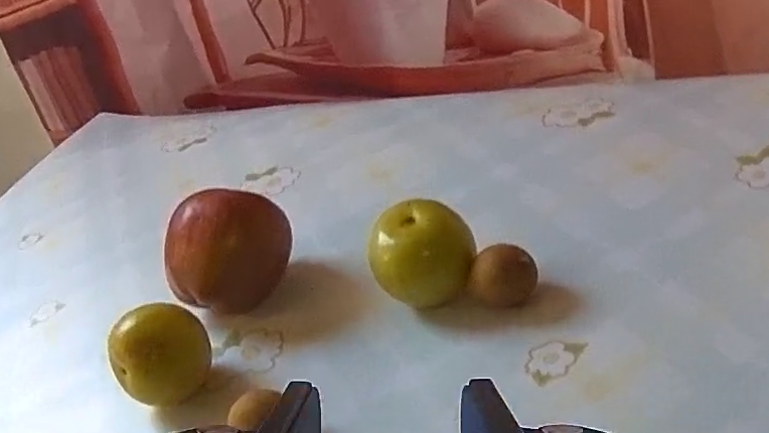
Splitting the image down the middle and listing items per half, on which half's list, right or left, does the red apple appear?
left
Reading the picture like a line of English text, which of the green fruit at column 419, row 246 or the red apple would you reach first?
the red apple
